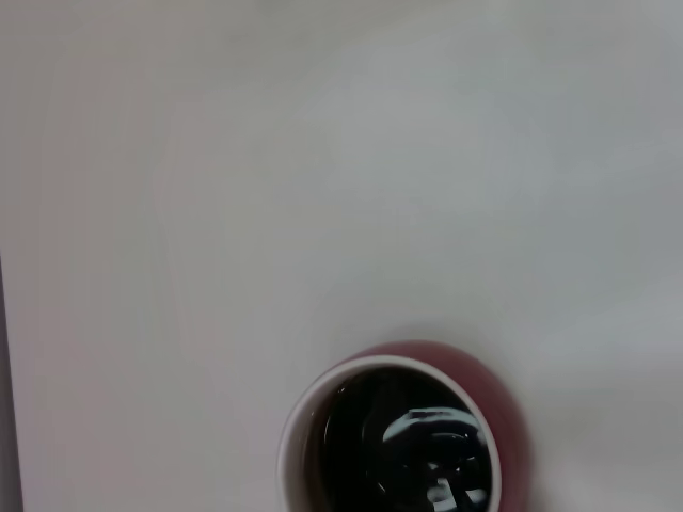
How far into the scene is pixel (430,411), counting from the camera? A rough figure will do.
29 cm
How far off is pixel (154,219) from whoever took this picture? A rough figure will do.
36 cm
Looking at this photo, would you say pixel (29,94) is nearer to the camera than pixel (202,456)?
Nope
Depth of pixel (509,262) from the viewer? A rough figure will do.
29 cm
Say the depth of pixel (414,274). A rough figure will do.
31 cm
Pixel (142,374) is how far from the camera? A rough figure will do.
35 cm
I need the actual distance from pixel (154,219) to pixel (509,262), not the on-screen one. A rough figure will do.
19 cm
